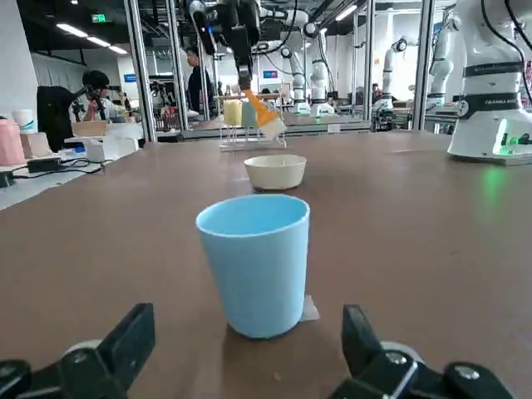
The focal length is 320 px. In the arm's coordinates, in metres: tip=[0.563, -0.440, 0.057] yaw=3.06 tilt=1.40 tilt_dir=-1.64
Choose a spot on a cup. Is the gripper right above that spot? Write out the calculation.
Cup: at (253, 261)
Spot straight below the gripper: below the image
Offset right in the image ≈ -0.001 m
Offset up in the image ≈ 0.044 m
Image right, in the arm's axes = (cos(yaw), sin(yaw)) = (cos(3.06), sin(3.06)) = (-0.997, 0.082)
Image up, in the arm's axes = (-sin(yaw), cos(yaw)) = (-0.082, -0.997)
Move = offset right × image right + offset up × image up = -0.001 × (-0.997, 0.082) + 0.044 × (-0.082, -0.997) = (-0.003, -0.044) m
Target = tip + move = (0.563, -0.440) + (-0.003, -0.044) = (0.560, -0.484) m
Distance to move = √((-0.003)² + (-0.044)²) = 0.044 m
Lined up (within 0.02 m)? 0.044 ≥ 0.02, so no
